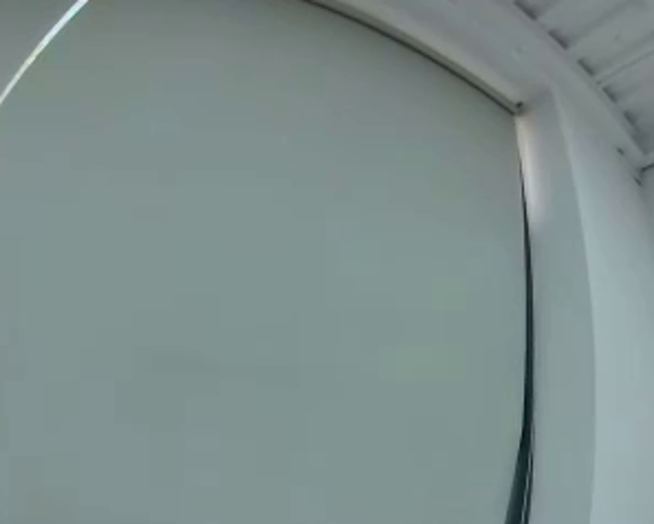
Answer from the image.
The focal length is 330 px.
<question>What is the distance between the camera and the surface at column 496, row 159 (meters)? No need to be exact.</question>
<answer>Roughly 1.31 m from the viewpoint.</answer>
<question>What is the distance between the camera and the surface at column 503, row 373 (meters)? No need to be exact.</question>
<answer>Roughly 0.95 m from the viewpoint.</answer>
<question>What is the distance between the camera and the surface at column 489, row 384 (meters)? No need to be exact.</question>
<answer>Roughly 0.91 m from the viewpoint.</answer>
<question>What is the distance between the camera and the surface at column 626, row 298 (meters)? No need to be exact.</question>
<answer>Roughly 1.03 m from the viewpoint.</answer>
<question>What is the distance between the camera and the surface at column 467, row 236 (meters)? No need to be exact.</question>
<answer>Roughly 1.08 m from the viewpoint.</answer>
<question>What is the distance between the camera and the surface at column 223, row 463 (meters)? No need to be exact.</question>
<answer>Roughly 0.57 m from the viewpoint.</answer>
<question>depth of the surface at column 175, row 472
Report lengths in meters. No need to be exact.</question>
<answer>Roughly 0.53 m from the viewpoint.</answer>
